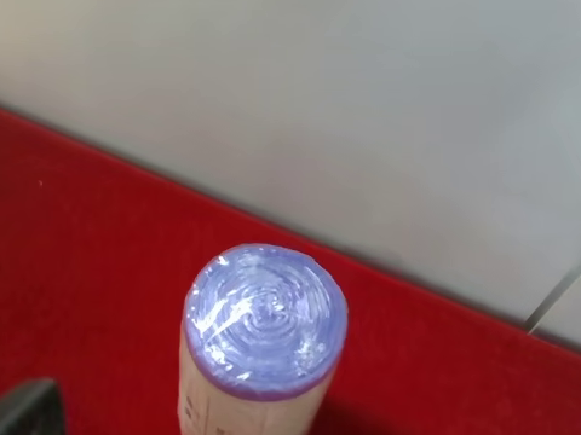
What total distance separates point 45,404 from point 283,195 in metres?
0.34

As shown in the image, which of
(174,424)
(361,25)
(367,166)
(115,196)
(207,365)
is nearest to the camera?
(207,365)

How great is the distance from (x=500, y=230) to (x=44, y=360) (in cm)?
24.1

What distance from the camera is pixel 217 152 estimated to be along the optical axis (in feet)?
1.41

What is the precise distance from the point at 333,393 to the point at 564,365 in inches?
5.41

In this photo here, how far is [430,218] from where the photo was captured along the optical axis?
0.40 meters

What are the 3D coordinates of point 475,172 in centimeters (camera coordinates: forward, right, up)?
(36.3, 9.2, 2.3)

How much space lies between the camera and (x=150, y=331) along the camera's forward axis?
0.39 metres

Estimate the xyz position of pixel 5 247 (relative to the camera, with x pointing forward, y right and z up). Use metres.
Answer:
(0.405, -0.152, -0.016)

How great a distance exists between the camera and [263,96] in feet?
1.25

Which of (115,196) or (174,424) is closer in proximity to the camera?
(174,424)

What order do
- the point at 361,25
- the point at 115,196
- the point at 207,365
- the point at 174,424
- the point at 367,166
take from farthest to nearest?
the point at 115,196 > the point at 367,166 > the point at 174,424 > the point at 361,25 > the point at 207,365

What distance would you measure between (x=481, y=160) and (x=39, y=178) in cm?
24.9

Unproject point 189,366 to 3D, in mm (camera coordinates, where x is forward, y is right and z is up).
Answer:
(278, -38, -56)

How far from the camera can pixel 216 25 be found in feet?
1.18

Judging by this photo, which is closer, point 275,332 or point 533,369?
point 275,332

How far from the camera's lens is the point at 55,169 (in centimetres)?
44.0

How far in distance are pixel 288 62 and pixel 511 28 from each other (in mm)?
108

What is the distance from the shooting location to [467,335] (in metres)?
0.41

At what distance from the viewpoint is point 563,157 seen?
0.34m

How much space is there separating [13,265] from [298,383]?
205 millimetres

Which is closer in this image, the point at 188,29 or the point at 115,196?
the point at 188,29

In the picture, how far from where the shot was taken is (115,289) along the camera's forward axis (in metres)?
0.40
